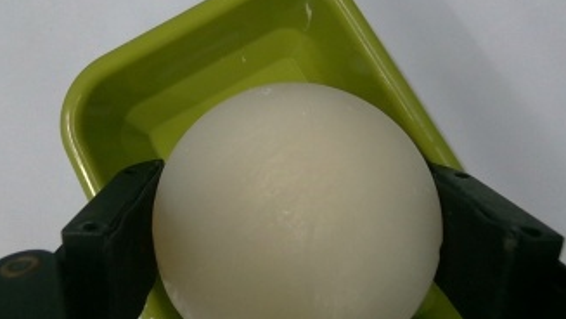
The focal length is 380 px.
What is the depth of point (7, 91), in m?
0.15
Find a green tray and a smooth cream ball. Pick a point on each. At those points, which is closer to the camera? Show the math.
Green tray: pixel (279, 30), depth ≈ 12.5 cm
Smooth cream ball: pixel (296, 212), depth ≈ 6.8 cm
Compare the depths: 6.8 < 12.5
Answer: smooth cream ball
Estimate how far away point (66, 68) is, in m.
0.15
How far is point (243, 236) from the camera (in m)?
0.07
